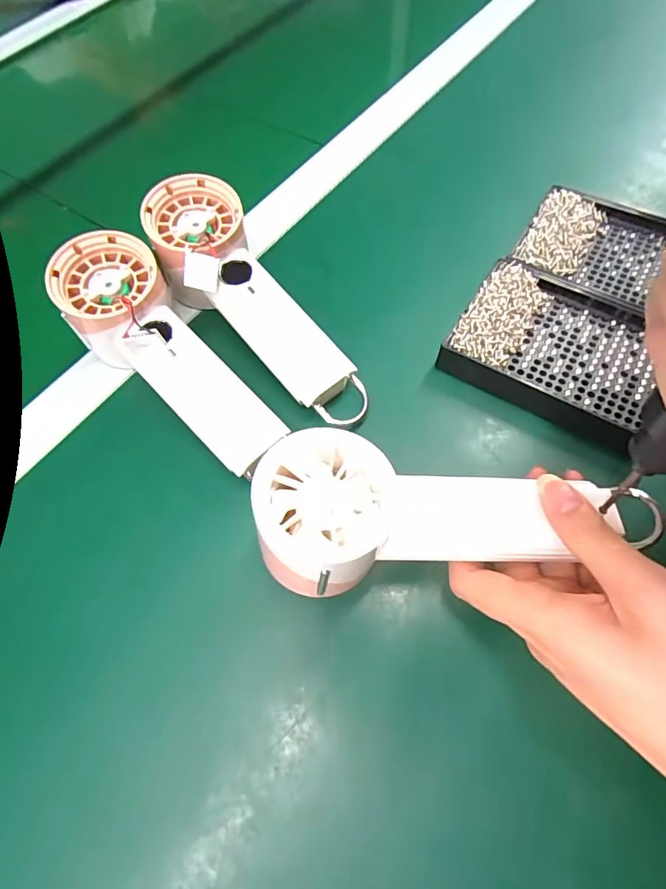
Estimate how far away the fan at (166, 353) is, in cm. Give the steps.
Opposite edges: (68, 240), (249, 473)
Real size ≈ 18.1 cm
Apparent size = √((249 − 68)² + (473 − 240)²) = 295 px
Focal length ≈ 460 px
Distance = focal length × real size ÷ apparent size = 460 × 18.1 ÷ 295 = 28.2 cm
